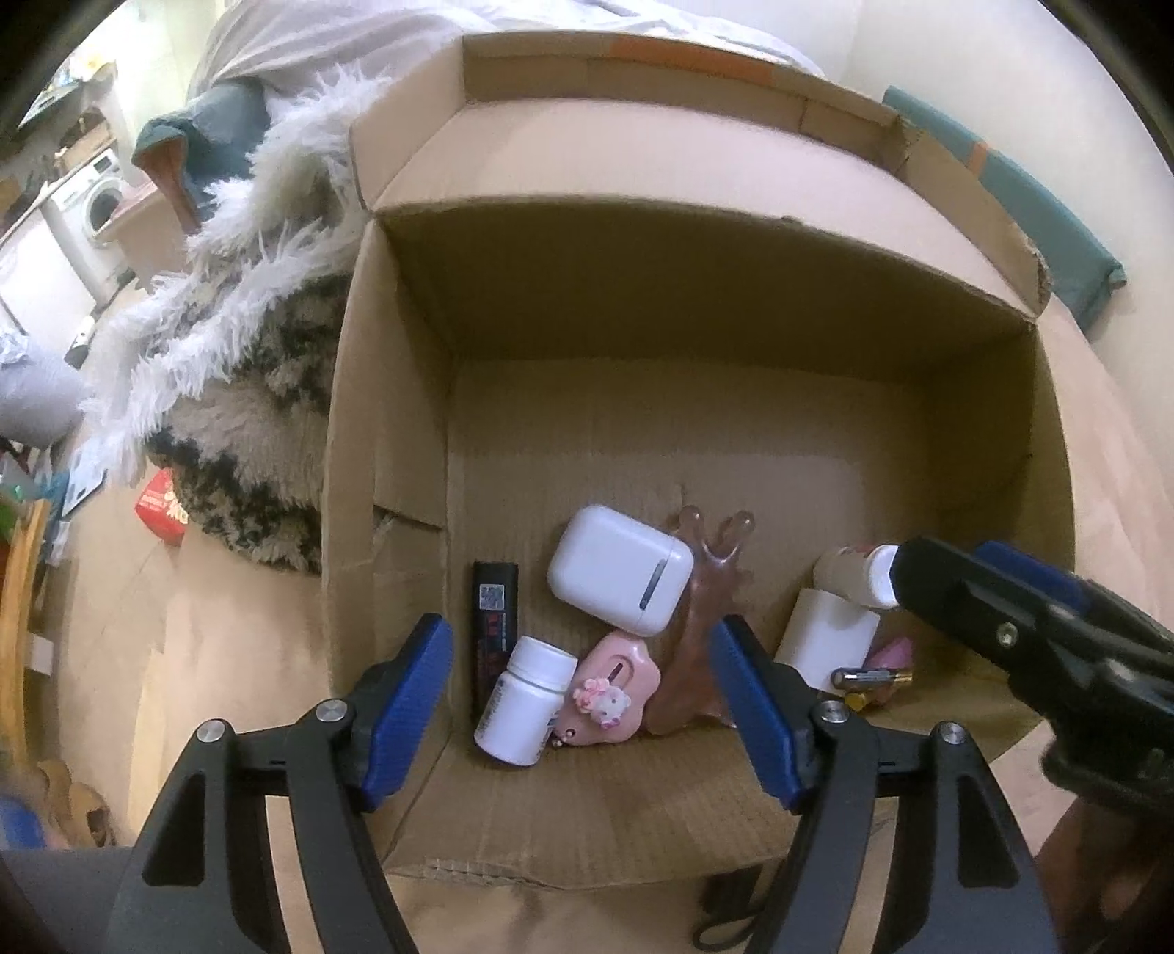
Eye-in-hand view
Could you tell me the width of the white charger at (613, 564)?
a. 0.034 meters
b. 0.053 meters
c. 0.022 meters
b. 0.053 meters

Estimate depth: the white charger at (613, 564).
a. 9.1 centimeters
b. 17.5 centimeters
b. 17.5 centimeters

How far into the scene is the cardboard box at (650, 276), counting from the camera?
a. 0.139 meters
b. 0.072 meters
a. 0.139 meters

